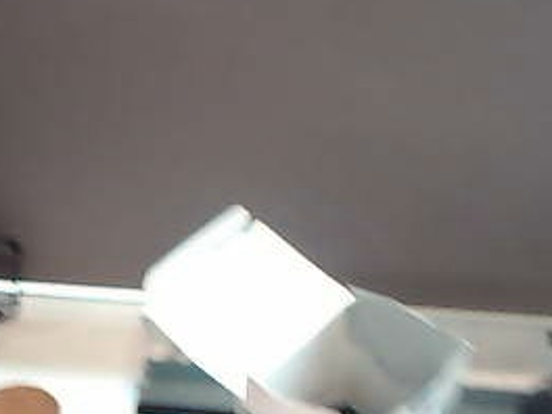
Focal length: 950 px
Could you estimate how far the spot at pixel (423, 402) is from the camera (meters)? 0.561 meters.
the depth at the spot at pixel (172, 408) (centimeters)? 75.6 centimeters from the camera.
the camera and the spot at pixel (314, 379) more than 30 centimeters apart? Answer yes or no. yes
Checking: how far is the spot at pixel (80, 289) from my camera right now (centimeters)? I'd say 85.1 centimeters.
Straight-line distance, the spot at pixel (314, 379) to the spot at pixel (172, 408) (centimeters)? Around 17.8 centimeters, point to point.
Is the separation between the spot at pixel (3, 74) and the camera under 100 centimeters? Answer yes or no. yes
